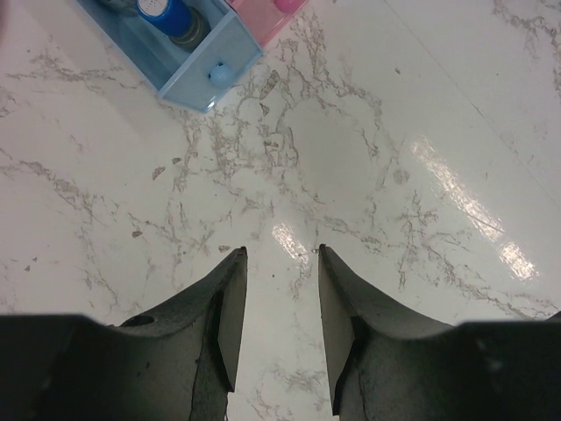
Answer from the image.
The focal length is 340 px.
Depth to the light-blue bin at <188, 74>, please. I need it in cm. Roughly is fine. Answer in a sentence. From where the picture was taken, the light-blue bin at <188, 74> is about 23 cm away.
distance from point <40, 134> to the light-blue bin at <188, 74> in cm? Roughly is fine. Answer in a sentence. Point <40, 134> and the light-blue bin at <188, 74> sit about 19 cm from each other.
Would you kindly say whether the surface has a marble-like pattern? Yes, it does.
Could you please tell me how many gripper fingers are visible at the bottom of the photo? Two gripper fingers
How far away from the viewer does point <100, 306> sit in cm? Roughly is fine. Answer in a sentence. The depth of point <100, 306> is 33 cm.
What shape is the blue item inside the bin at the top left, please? Roughly cylindrical
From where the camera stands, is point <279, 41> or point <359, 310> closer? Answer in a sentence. The nearer to the camera, of point <279, 41> and point <359, 310>, is point <359, 310>.
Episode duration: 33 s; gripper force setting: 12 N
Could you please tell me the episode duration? The episode duration is 33 s.
